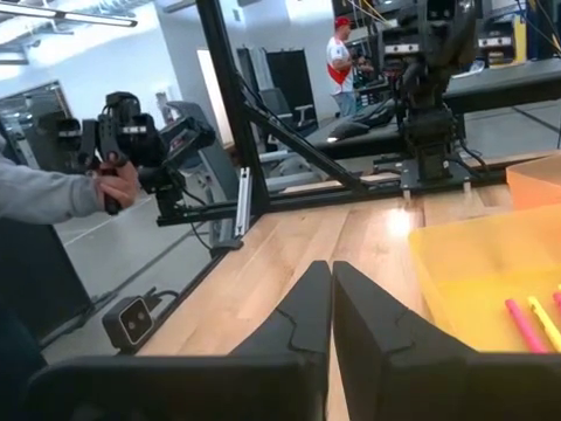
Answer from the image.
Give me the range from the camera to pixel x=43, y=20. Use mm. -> approximately 4790mm
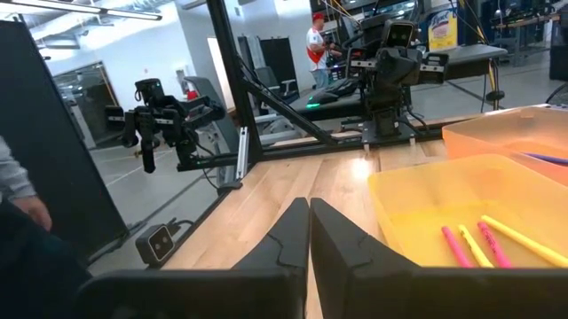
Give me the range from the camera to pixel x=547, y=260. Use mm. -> approximately 294mm
